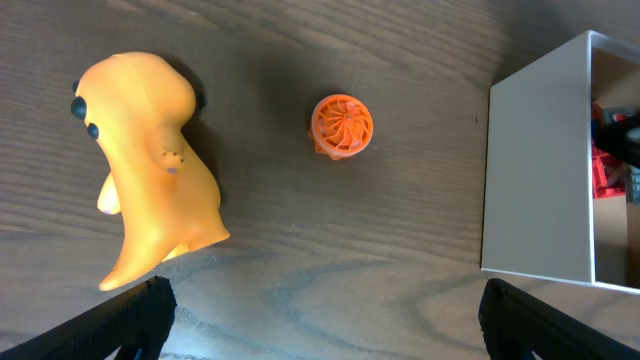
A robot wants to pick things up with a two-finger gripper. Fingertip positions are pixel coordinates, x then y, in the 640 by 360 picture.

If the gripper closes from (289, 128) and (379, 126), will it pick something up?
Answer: Yes

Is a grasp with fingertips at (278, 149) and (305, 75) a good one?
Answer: No

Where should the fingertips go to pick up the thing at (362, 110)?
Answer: [[305, 101], [367, 160]]

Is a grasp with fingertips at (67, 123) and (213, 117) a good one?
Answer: Yes

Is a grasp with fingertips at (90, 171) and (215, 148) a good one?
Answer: Yes

